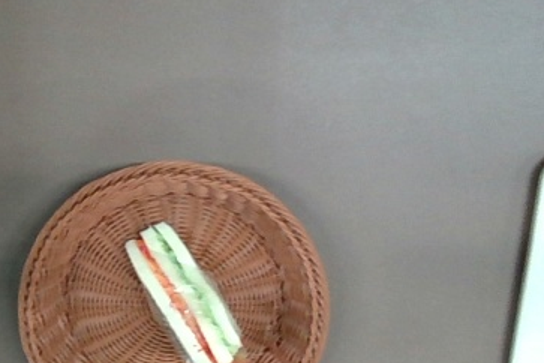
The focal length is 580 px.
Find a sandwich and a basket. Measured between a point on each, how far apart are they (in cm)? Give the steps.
Sandwich: at (188, 300), depth ≈ 51.6 cm
Basket: at (101, 356), depth ≈ 60.7 cm
Offset in the image plane ≈ 11.7 cm
Depth offset = 60.7 - 51.6 = 9.1 cm
Total distance = sqrt(offset in the image plane^2 + depth offset^2) = sqrt(11.7^2 + 9.1^2) = 14.8 cm
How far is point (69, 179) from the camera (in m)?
0.580
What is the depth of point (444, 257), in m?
0.599
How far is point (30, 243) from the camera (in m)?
0.593
